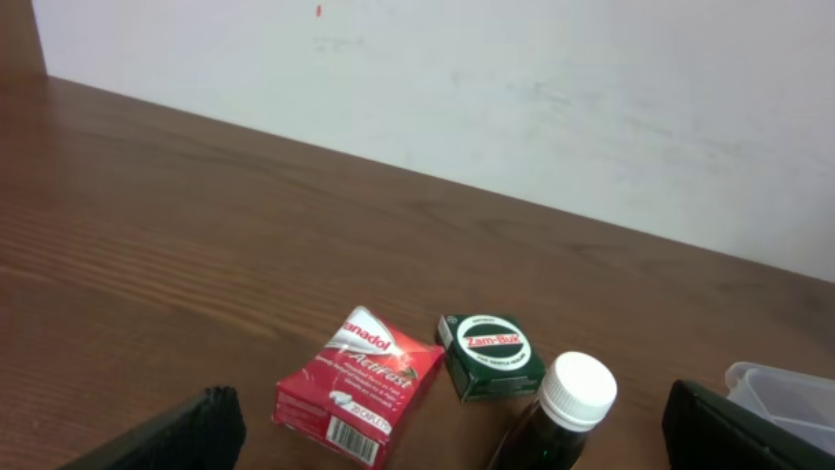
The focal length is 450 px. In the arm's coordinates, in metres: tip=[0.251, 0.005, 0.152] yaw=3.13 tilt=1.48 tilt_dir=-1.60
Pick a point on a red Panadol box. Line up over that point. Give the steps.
Red Panadol box: at (360, 392)
Going straight down, the gripper lands: below the picture
Offset right in the picture ≈ -0.013 m
Offset up in the picture ≈ 0.112 m
Picture right, in the arm's axes = (cos(yaw), sin(yaw)) = (cos(3.13), sin(3.13)) = (-1.000, 0.012)
Picture up, in the arm's axes = (-sin(yaw), cos(yaw)) = (-0.012, -1.000)
Move = offset right · picture right + offset up · picture up = -0.013 · (-1.000, 0.012) + 0.112 · (-0.012, -1.000) = (0.012, -0.112) m
Goal = tip + move = (0.251, 0.005) + (0.012, -0.112) = (0.263, -0.107) m
Distance to move = √(0.012² + (-0.112)²) = 0.113 m
Lined up already (within 0.02 m)? 0.113 ≥ 0.02, so no
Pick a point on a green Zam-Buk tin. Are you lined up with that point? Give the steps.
Green Zam-Buk tin: at (489, 353)
Going straight down, the gripper lands: below the picture
Offset right in the picture ≈ 0.073 m
Offset up in the picture ≈ 0.174 m
Picture right, in the arm's axes = (cos(yaw), sin(yaw)) = (cos(3.13), sin(3.13)) = (-1.000, 0.012)
Picture up, in the arm's axes = (-sin(yaw), cos(yaw)) = (-0.012, -1.000)
Move = offset right · picture right + offset up · picture up = 0.073 · (-1.000, 0.012) + 0.174 · (-0.012, -1.000) = (-0.075, -0.173) m
Goal = tip + move = (0.251, 0.005) + (-0.075, -0.173) = (0.176, -0.168) m
Distance to move = √((-0.075)² + (-0.173)²) = 0.189 m
Lined up (within 0.02 m)? 0.189 ≥ 0.02, so no
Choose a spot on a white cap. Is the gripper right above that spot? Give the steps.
White cap: at (581, 388)
Going straight down, the gripper lands: below the picture
Offset right in the picture ≈ 0.076 m
Offset up in the picture ≈ 0.069 m
Picture right, in the arm's axes = (cos(yaw), sin(yaw)) = (cos(3.13), sin(3.13)) = (-1.000, 0.012)
Picture up, in the arm's axes = (-sin(yaw), cos(yaw)) = (-0.012, -1.000)
Move = offset right · picture right + offset up · picture up = 0.076 · (-1.000, 0.012) + 0.069 · (-0.012, -1.000) = (-0.077, -0.068) m
Goal = tip + move = (0.251, 0.005) + (-0.077, -0.068) = (0.174, -0.063) m
Distance to move = √((-0.077)² + (-0.068)²) = 0.103 m
Lined up (within 0.02 m)? 0.103 ≥ 0.02, so no
